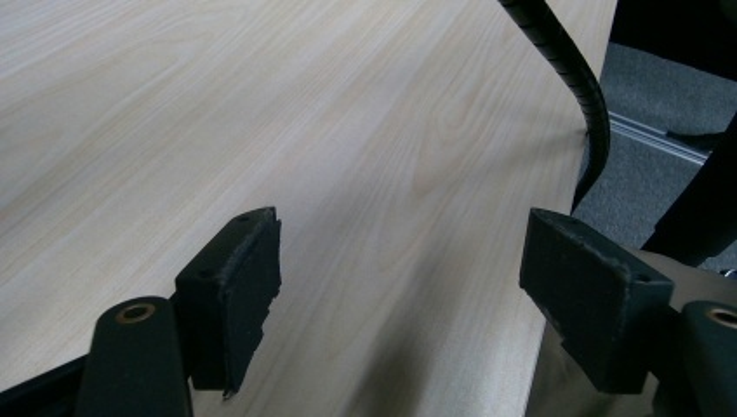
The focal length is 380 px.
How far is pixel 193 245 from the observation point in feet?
0.51

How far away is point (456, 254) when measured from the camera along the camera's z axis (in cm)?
16.4

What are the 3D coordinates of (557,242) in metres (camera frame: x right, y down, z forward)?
(0.043, 0.008, 0.087)

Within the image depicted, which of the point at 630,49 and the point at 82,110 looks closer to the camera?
the point at 82,110

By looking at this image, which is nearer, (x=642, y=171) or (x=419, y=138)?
(x=419, y=138)

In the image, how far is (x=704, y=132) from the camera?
118.0 centimetres

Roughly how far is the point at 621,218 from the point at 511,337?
1021 millimetres

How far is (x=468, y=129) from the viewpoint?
0.21m

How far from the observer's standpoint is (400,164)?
18.9 centimetres

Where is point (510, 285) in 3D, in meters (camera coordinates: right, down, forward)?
(0.059, 0.032, 0.157)

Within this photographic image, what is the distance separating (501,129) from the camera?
0.686 feet

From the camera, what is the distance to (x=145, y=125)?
7.45 inches

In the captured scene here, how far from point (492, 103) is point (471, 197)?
0.07m

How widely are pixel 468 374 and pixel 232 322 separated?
0.10 meters

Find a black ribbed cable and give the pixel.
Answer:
[574,79]

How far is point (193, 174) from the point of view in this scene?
17.5 centimetres

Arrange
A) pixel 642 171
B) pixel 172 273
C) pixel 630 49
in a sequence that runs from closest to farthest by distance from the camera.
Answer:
pixel 172 273 < pixel 642 171 < pixel 630 49

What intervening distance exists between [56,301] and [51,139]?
8.7 centimetres
